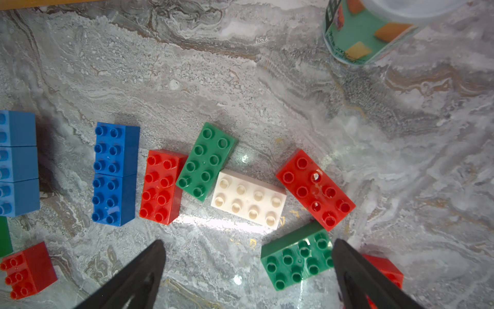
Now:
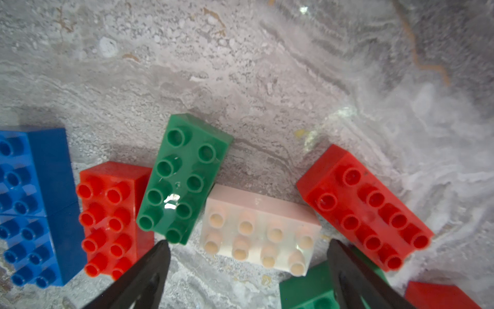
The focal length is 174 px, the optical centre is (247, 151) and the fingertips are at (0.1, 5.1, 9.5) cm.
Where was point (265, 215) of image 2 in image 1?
[253, 185]
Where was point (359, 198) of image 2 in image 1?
[307, 177]
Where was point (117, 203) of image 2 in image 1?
[168, 170]
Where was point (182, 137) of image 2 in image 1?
[210, 133]
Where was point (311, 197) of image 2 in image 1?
[280, 175]
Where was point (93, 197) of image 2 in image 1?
[154, 165]
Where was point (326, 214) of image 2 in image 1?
[288, 185]
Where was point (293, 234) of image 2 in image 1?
[269, 197]
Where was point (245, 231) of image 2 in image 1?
[240, 192]
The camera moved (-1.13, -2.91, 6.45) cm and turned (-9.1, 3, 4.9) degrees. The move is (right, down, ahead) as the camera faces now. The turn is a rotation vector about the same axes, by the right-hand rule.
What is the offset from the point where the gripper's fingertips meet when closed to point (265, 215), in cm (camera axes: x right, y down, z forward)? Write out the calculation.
In image 1: (253, 185)
Lens distortion: small
Corrected for the turn = (253, 185) rotated by (9.1, -3, -4.9) degrees = (246, 157)
Disparity in y = 157 - 215 = -58 px
Pixels from centre = 157 - 151 = 6 px
Depth = (focal length × move down - pixels from centre × move ahead) / disparity = (174 × (-2.91) - 6 × 6.45) / (-58) = (-506.34 - 38.7) / (-58) = -545.04 / (-58) = 9.4 cm
Right of the camera ≈ 1.0 cm
Down from the camera ≈ 3.3 cm
From the fingertips = (right, down, depth) - fingertips = (1.0, 3.3, 9.4) - (0.1, 5.1, 9.5) = (0.9, -1.8, -0.1) cm
Between the fingers? maybe
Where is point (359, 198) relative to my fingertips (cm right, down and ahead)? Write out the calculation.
In image 1: (307, 177)
Lens distortion: small
Corrected for the turn = (307, 177) rotated by (9.1, -3, -4.9) degrees = (297, 144)
Disparity in x = 297 - 359 = -62 px
Pixels from centre = 297 - 247 = 50 px
Depth = (focal length × move right - pixels from centre × move ahead) / disparity = (174 × (-1.13) - 50 × 6.45) / (-62) = (-196.62 - 322.5) / (-62) = -519.12 / (-62) = 8.4 cm
Right of the camera ≈ 5.4 cm
Down from the camera ≈ 2.1 cm
From the fingertips = (right, down, depth) - fingertips = (5.4, 2.1, 8.4) - (0.1, 5.1, 9.5) = (5.3, -3.0, -1.1) cm
Between the fingers? no
